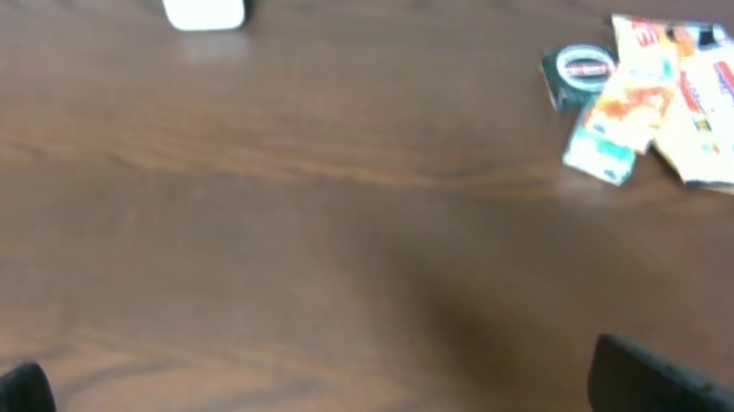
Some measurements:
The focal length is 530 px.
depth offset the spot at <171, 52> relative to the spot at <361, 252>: 121 mm
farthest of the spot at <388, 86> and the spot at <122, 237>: the spot at <388, 86>
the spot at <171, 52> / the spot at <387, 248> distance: 336 mm
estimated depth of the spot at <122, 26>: 589 mm
